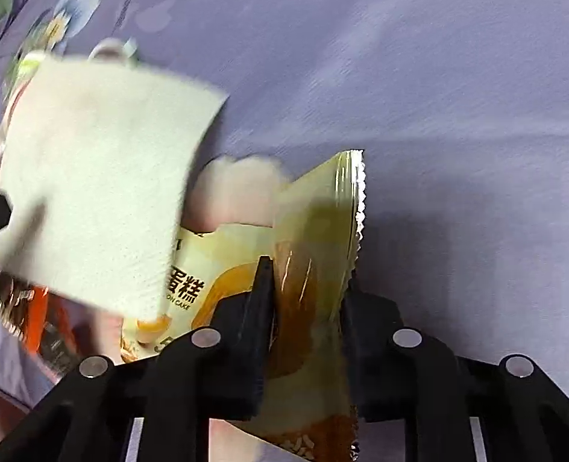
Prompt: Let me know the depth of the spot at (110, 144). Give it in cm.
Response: 15.6 cm.

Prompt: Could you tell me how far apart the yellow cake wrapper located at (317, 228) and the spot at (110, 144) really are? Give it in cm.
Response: approx 11.0 cm

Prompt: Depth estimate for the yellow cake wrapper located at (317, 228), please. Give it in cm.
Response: That's 10.6 cm.

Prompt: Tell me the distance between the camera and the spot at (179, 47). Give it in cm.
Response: 21.7 cm, roughly.

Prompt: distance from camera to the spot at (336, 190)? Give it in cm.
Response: 10.4 cm or so.

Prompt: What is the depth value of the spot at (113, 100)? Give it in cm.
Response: Close to 16.3 cm.

